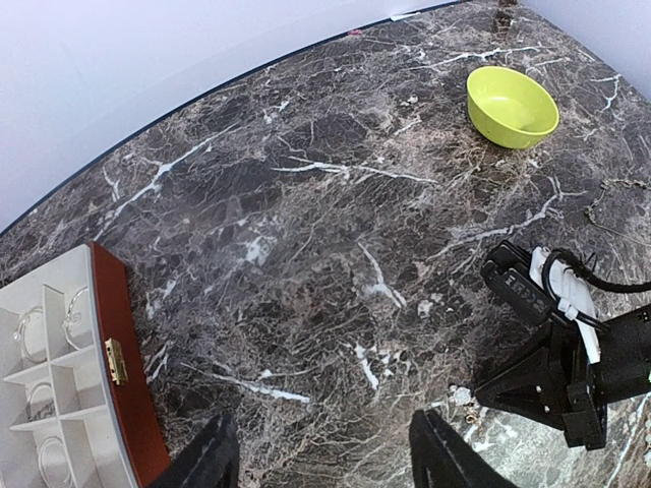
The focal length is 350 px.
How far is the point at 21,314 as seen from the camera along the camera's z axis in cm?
29.9

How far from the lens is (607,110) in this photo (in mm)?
379

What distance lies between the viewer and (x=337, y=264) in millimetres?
309

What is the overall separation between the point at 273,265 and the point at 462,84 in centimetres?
34.0

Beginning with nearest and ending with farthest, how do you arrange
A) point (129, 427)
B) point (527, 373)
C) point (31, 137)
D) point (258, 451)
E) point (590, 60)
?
point (527, 373) < point (129, 427) < point (258, 451) < point (31, 137) < point (590, 60)

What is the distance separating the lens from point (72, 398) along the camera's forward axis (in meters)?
0.255

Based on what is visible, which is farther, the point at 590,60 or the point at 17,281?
the point at 590,60

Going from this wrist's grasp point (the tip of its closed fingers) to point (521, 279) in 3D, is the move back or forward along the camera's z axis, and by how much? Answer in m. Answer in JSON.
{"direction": "forward", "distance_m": 0.083}

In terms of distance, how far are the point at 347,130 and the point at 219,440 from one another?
354mm

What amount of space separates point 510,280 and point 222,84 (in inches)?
17.54

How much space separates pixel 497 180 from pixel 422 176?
85 millimetres

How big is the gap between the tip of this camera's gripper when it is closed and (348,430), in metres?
0.183

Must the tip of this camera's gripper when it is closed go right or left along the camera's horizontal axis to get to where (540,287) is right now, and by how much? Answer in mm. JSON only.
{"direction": "right", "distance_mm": 124}

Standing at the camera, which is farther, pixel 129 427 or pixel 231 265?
pixel 231 265

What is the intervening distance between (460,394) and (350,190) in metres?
0.215

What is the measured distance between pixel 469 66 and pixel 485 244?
0.284 meters

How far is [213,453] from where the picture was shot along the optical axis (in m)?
0.069

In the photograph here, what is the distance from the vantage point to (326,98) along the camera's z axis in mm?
402

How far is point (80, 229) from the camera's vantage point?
1.149ft

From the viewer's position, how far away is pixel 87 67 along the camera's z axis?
0.317m

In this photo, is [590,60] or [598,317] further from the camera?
[590,60]

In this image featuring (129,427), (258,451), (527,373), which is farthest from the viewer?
(258,451)

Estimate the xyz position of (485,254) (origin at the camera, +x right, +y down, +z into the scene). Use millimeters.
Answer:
(158, 9, 302)

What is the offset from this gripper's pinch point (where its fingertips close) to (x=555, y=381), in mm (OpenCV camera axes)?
(147, 31, 79)

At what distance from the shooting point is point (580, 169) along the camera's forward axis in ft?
1.104

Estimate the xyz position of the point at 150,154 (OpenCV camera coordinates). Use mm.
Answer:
(-206, -113, 388)

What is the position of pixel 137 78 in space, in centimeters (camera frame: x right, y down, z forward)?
(-22.9, -21.3, 37.1)
